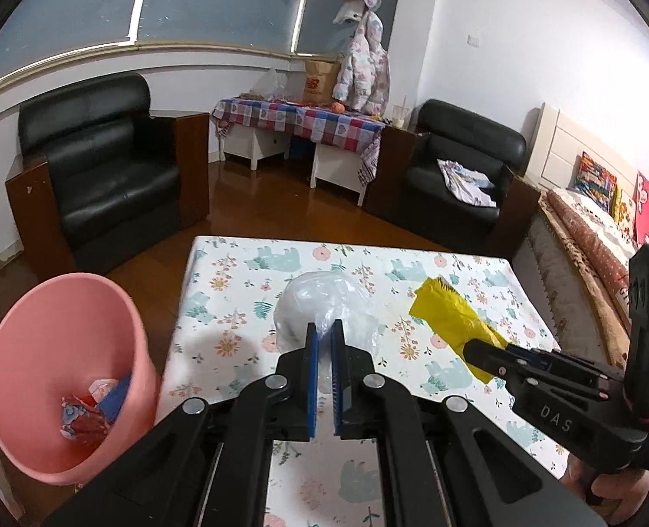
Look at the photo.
Query: Estimate the real-world distance between the table located at (245, 365) and point (167, 192). In cm, please.
Result: 98.2 centimeters
Query: Less than 40 centimeters between the lens and the wrapper located at (451, 318)? Reply YES or NO.
Result: YES
Query: Judging by depth only, is the checked cloth located at (301, 118) nearer to the viewer than the table located at (245, 365)? Reply YES or NO.
Result: NO
Query: What depth would a depth sensor at the camera report for point (532, 129)? In cm, please.
Result: 128.8 centimeters
Query: Find out if point (370, 39) is farther than 200 centimeters from the camera
Reply YES or NO.
Result: NO
